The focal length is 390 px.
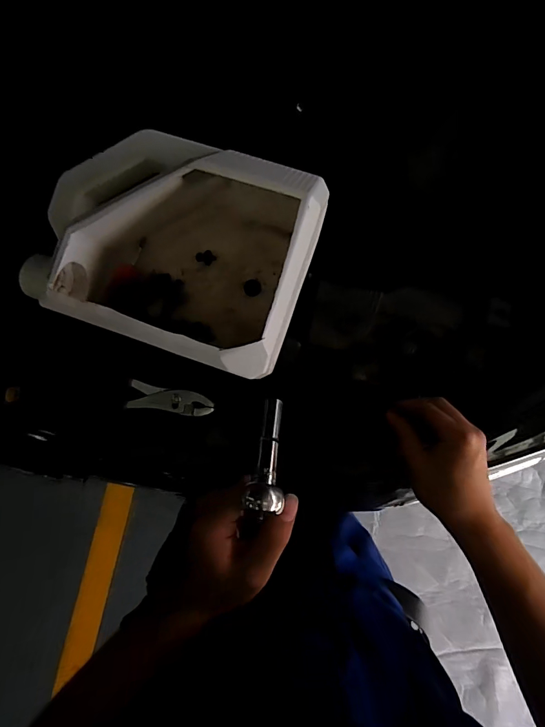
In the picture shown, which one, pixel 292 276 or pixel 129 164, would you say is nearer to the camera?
pixel 292 276

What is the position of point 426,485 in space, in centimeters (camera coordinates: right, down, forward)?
(14.2, 11.2, 35.8)

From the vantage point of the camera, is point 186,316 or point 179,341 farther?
point 186,316

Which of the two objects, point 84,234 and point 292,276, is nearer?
point 292,276

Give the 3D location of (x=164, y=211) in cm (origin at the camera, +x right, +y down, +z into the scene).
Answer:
(-12.4, -17.4, 44.3)

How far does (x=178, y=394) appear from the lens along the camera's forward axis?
1.506ft

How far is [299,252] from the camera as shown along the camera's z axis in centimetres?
35.0

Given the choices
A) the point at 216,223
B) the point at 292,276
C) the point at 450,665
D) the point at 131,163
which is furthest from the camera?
the point at 450,665

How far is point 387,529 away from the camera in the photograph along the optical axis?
128.5 centimetres

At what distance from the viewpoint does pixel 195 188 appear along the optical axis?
1.405ft

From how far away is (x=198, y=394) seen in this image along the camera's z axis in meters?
0.457

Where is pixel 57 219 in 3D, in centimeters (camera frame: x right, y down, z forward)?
(-22.5, -15.0, 40.5)

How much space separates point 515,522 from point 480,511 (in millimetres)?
1135

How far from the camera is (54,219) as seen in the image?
0.405 meters

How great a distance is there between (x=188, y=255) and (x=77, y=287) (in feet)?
0.434

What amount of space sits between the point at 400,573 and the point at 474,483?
1.108 m

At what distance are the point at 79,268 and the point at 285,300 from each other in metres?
0.248

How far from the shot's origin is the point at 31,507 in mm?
481

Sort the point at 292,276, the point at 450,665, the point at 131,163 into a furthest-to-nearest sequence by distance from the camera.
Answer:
the point at 450,665 > the point at 131,163 > the point at 292,276

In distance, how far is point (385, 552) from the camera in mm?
1269

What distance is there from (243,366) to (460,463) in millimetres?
213

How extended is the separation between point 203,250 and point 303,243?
0.155 meters

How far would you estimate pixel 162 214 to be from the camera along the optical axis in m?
0.447
